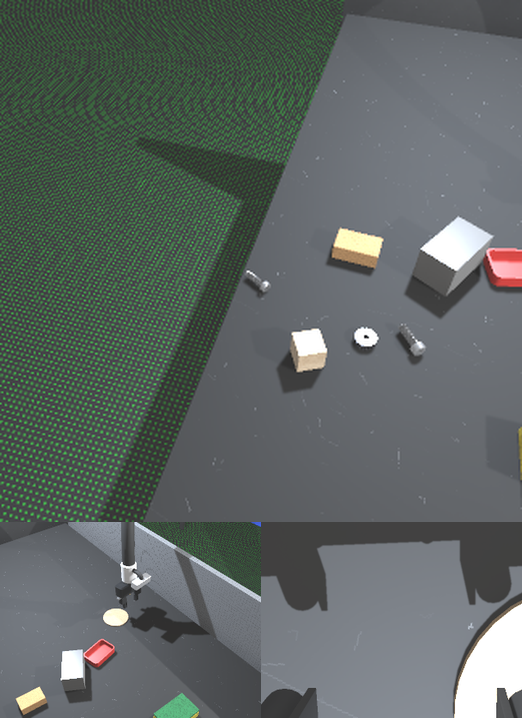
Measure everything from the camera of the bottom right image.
[request] The point at <310, 676> is less than 23 cm from camera, true?
(A) Yes
(B) No
[reply] A
[request] Estimate the camera's range to the point at <377, 713>.
(A) 34.1 cm
(B) 16.4 cm
[reply] B
[request] Compute the depth of the point at <323, 663> in camera coordinates.
(A) 69.6 cm
(B) 26.3 cm
(C) 16.2 cm
(D) 42.8 cm
[reply] C
[request] How far does the camera sit from the point at <474, 696>?
(A) 4.4 cm
(B) 10.2 cm
(C) 15.6 cm
(D) 6.7 cm
[reply] C
[request] Where along the depth axis is the point at <465, 570>, counting from the camera?
(A) 24.6 cm
(B) 15.1 cm
(C) 9.2 cm
(D) 40.4 cm
[reply] B
[request] How far from the point at <310, 676> is the point at <474, 696>?
(A) 2.7 cm
(B) 5.8 cm
[reply] B
[request] Next, the distance between the point at <323, 663> and the point at <465, 570>.
(A) 3.6 cm
(B) 9.7 cm
(C) 5.9 cm
[reply] C
